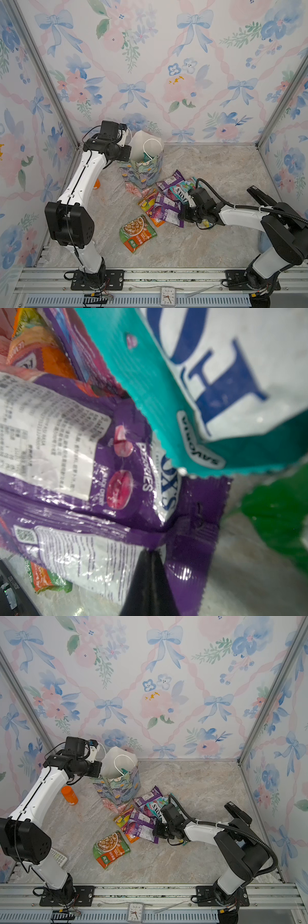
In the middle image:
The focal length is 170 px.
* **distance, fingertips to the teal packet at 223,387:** 0.088 m
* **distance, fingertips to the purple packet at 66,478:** 0.059 m
